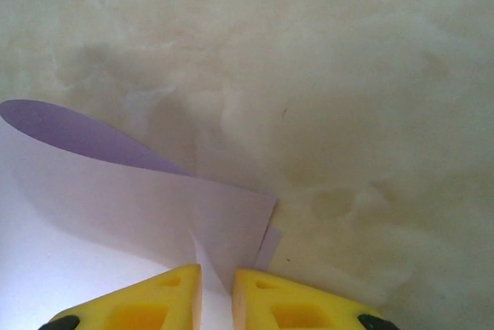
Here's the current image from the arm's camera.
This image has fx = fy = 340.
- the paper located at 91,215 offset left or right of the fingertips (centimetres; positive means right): -3.8
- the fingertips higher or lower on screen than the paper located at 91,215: lower
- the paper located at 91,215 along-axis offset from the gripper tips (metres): 0.010
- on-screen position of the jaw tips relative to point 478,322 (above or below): above
